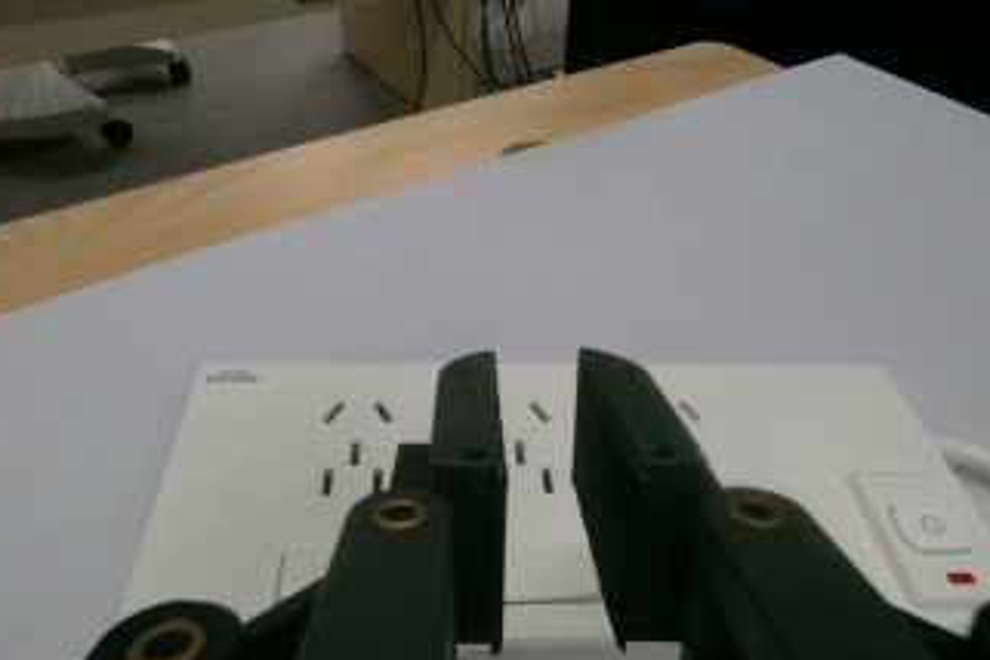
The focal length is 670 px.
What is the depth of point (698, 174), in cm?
33.2
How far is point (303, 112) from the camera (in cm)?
168.6
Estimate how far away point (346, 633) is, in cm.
5.5
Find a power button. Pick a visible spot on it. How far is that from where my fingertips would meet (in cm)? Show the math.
Where the fingertips would meet: pixel (523, 414), depth ≈ 11.4 cm
Power button: pixel (929, 522), depth ≈ 16.8 cm
Forward = object depth - fingertip depth = 16.8 - 11.4 = 5.4 cm
Right of the fingertips ≈ 10.7 cm
Down from the fingertips ≈ 3.1 cm
Straight-line distance = √(forward² + right² + down²) = √(5.4² + 10.7² + 3.1²) = 12.4 cm
